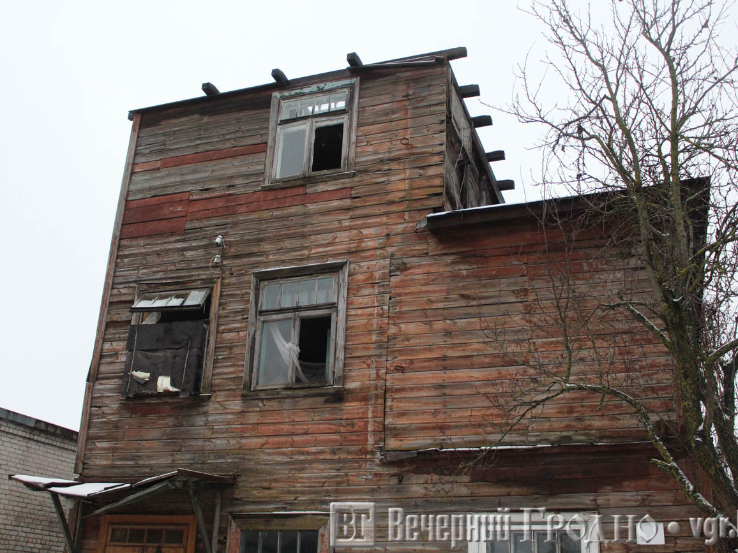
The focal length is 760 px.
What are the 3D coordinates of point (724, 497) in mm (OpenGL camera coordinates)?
(2958, -1844, -6342)

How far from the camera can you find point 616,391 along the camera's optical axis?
6.85m

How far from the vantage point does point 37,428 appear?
15.8 meters

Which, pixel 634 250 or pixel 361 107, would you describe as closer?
pixel 634 250

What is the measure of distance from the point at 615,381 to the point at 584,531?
1.71m

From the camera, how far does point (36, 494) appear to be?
15593 millimetres

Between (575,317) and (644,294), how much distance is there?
0.84 m

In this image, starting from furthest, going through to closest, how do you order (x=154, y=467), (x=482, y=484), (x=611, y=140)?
(x=154, y=467)
(x=482, y=484)
(x=611, y=140)

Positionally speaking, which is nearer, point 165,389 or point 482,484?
point 482,484

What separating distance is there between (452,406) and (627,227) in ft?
9.91

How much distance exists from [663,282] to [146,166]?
28.8 ft

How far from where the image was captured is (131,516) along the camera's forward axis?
34.2ft

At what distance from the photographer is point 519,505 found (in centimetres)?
868

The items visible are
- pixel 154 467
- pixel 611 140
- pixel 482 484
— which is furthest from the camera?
pixel 154 467

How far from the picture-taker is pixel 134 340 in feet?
37.0

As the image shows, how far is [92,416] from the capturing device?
36.7 ft

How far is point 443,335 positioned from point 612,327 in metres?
2.05

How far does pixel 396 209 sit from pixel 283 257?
1.78 metres

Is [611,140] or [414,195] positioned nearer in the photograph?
[611,140]

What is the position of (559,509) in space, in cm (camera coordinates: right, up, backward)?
(213, -261, -852)

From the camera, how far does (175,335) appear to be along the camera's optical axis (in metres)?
11.0

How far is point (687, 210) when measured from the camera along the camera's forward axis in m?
7.49

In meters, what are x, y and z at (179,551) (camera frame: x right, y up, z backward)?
(-2.47, -3.60, -9.98)
